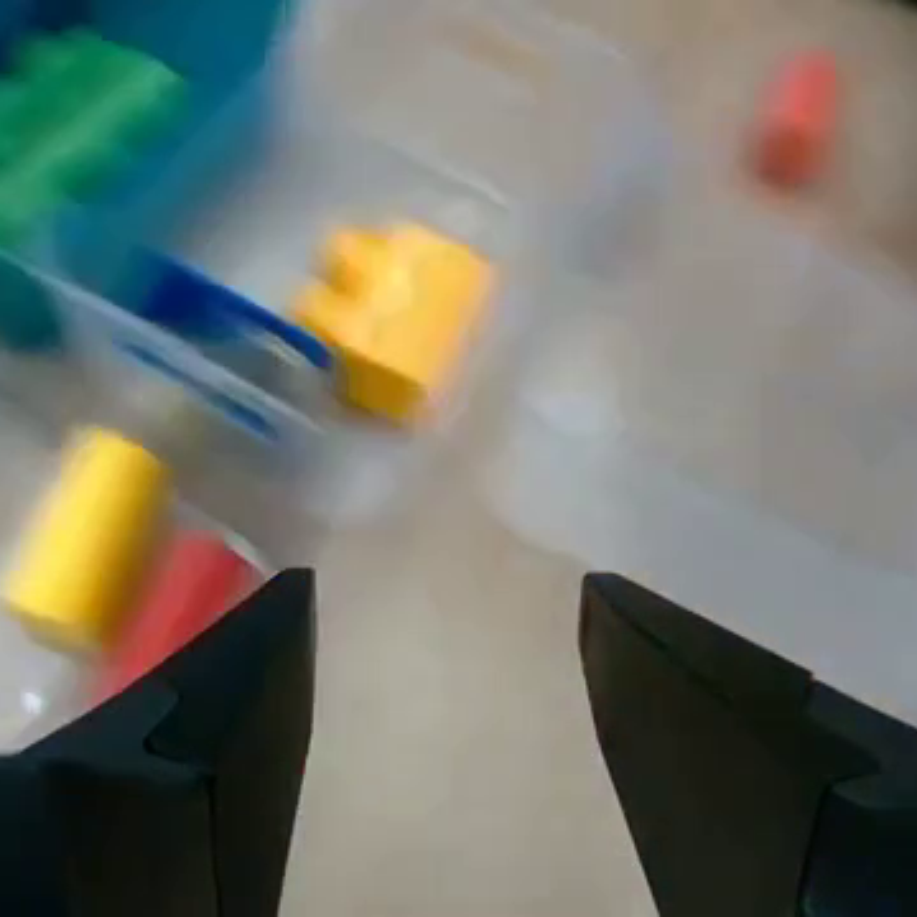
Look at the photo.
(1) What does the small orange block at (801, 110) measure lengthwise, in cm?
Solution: Around 7 cm
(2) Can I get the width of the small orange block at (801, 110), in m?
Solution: Around 0.03 m
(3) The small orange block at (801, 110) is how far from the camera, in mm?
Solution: Around 378 mm
